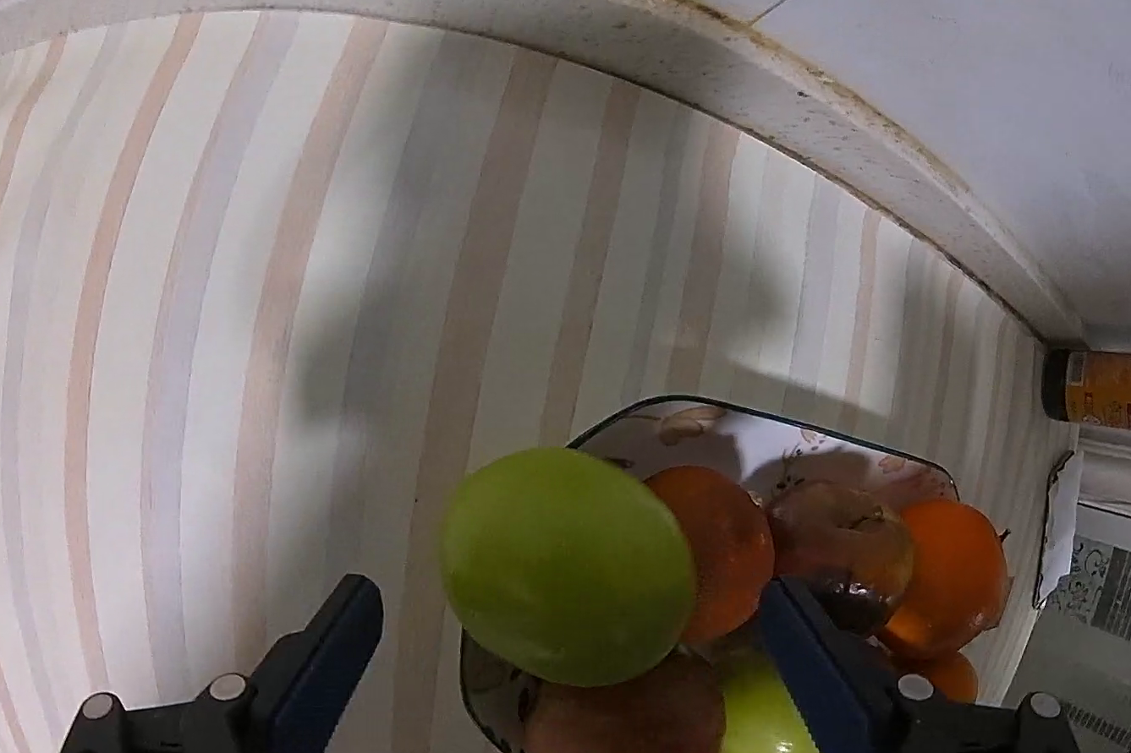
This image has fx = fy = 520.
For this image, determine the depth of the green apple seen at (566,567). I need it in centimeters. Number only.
10.0
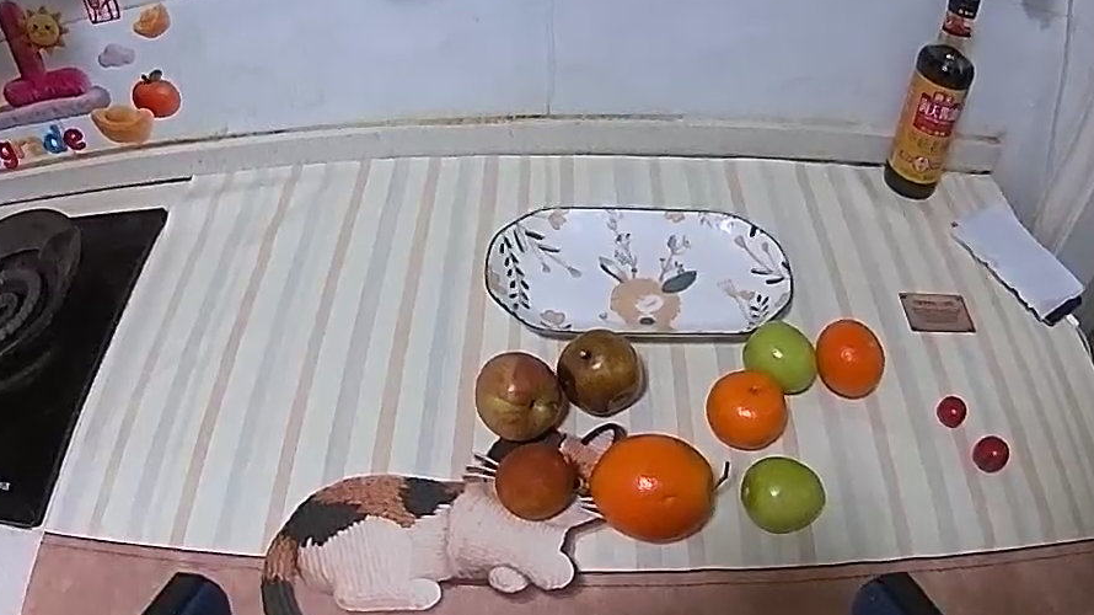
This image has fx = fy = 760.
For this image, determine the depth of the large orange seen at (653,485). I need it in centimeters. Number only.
49.3
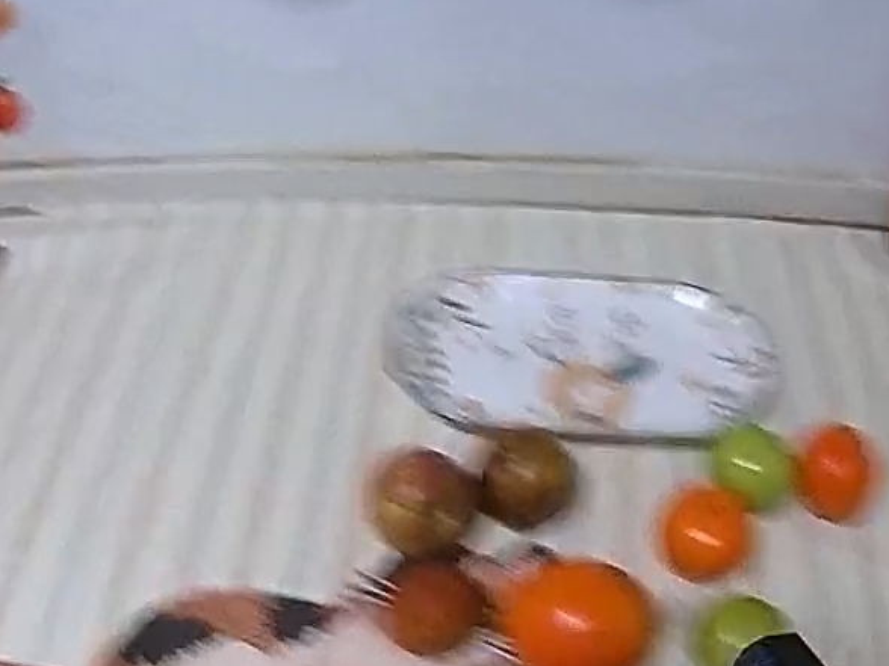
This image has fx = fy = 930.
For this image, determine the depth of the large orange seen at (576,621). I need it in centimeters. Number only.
46.6
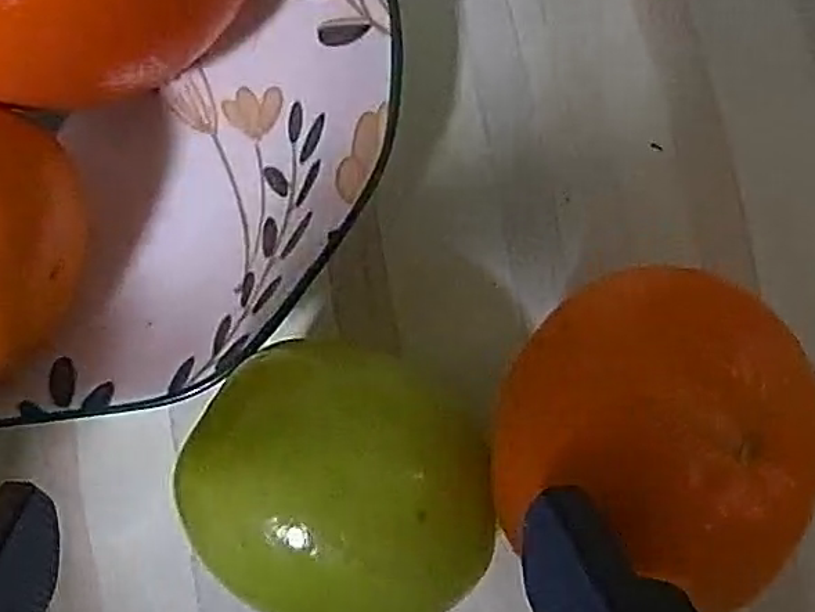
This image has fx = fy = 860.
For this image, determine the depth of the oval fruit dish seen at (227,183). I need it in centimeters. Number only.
19.0
